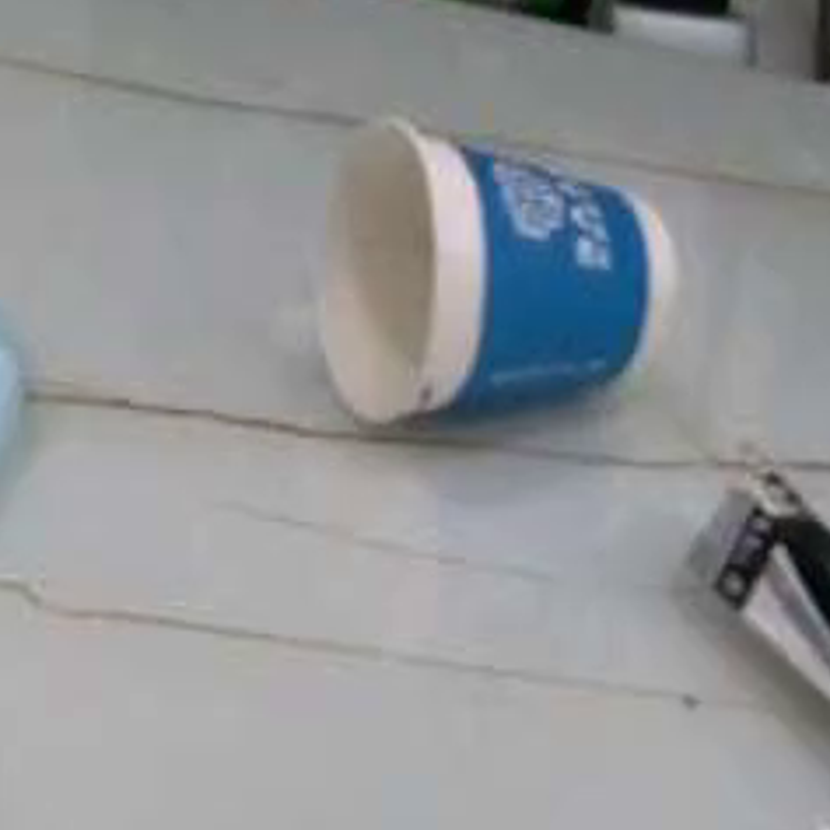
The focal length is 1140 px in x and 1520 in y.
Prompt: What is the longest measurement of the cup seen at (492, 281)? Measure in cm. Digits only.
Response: 12.9

